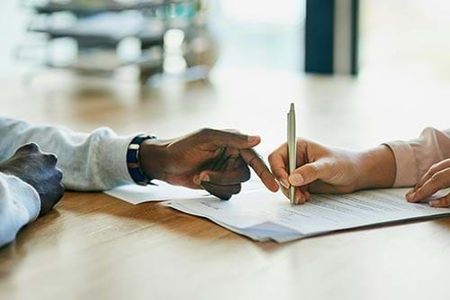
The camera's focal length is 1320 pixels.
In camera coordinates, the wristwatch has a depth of 1.88m.
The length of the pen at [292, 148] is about 0.13m.
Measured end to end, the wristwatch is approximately 0.07m.
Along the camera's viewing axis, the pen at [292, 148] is 1.76m out.
